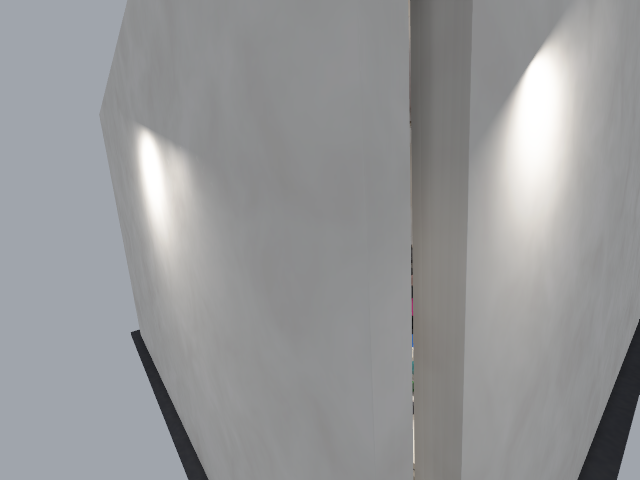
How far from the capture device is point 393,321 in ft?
1.781

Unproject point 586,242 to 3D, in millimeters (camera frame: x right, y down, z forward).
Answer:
(1091, 10, 1222)

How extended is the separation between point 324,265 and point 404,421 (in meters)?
0.356

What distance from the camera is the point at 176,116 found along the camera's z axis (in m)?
1.145

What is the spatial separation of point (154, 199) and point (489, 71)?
1.740 m

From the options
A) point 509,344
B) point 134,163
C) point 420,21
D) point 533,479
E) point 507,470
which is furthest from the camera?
point 134,163

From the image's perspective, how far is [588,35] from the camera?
3.065ft

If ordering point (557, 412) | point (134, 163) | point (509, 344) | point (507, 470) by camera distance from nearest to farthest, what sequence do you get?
point (509, 344)
point (507, 470)
point (557, 412)
point (134, 163)

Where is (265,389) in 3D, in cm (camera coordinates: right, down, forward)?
(-16.5, 45.2, 90.3)

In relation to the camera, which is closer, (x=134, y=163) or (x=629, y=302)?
(x=134, y=163)

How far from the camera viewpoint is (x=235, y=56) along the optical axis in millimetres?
708

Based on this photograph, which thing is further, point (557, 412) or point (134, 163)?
point (134, 163)

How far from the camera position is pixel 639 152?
6.447ft

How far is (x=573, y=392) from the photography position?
1.374 m

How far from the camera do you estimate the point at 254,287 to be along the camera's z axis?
84.2 centimetres

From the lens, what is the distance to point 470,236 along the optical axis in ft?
1.866

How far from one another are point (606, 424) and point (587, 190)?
198.2 cm

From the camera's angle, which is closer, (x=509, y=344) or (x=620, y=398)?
(x=509, y=344)

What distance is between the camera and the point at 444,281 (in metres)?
0.612

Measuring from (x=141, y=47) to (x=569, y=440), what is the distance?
2.749m

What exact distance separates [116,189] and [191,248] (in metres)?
2.642

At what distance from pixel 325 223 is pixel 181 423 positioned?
255.1 cm

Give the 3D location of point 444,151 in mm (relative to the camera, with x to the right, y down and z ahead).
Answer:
(237, -168, 568)
